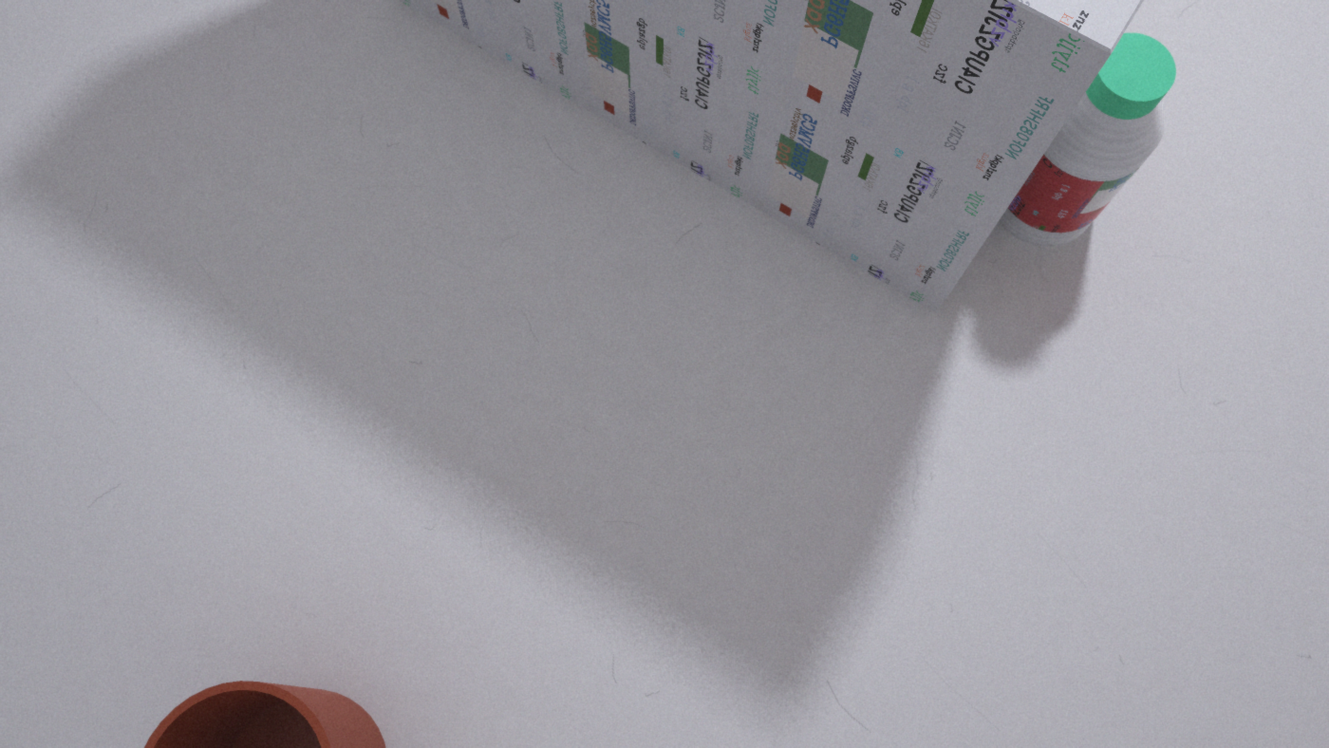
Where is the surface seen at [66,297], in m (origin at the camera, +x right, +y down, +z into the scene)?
(-0.270, -0.035, 0.502)

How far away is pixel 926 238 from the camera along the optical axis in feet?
1.48

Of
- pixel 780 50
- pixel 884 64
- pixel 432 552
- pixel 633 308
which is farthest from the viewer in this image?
pixel 633 308

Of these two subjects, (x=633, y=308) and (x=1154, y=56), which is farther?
(x=633, y=308)

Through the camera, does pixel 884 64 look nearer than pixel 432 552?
Yes

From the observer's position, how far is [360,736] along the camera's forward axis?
0.41 metres

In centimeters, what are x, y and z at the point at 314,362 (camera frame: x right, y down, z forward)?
(-15.6, -0.5, 49.3)

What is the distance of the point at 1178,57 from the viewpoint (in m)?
0.55

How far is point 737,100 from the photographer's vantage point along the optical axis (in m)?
0.45

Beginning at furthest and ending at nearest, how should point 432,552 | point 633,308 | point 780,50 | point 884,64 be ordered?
point 633,308 → point 432,552 → point 780,50 → point 884,64

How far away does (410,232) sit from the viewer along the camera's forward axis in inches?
20.21

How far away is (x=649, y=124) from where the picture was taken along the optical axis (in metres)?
0.51

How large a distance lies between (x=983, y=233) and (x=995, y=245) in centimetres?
9.5

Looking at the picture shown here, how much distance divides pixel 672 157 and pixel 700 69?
0.273 feet

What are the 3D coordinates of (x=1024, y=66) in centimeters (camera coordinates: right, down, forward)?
(10.9, -9.3, 33.4)

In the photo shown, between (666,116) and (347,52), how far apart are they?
169mm

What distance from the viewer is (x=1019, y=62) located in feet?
1.09

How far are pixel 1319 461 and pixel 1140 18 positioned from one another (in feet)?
0.76

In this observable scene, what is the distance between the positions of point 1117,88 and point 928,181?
7.9cm

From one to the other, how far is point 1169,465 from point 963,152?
18.9 centimetres

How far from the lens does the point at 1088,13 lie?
1.027ft

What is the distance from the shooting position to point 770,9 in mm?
383
